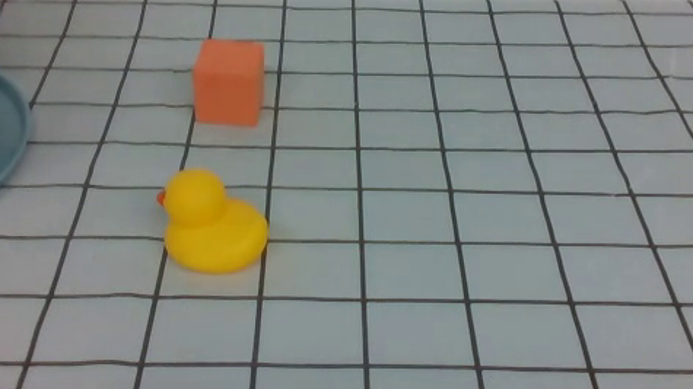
Prompt: After a quarter turn to the left, which edge would the yellow duck toy be closer to, the bottom or top?
Response: bottom

Prompt: If someone blew on the yellow duck toy from the side facing the middle of the photo, which way would it drift in the image, left or right?
Response: left

